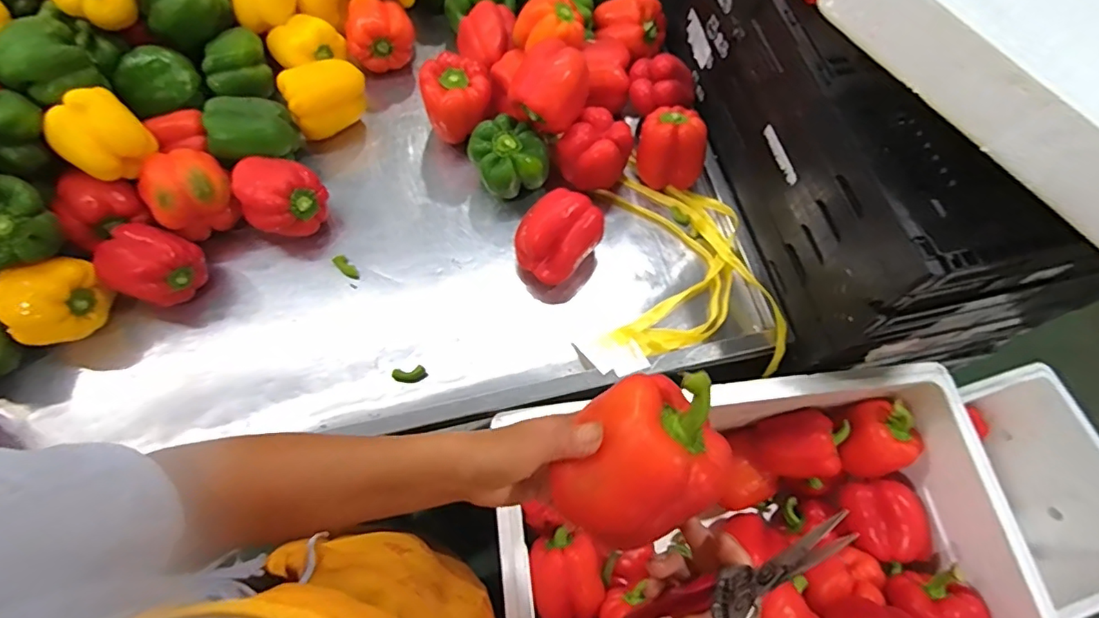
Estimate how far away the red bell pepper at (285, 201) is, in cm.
64.6
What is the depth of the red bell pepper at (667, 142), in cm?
68.5
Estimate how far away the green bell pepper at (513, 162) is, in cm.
68.3
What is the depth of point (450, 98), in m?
0.667
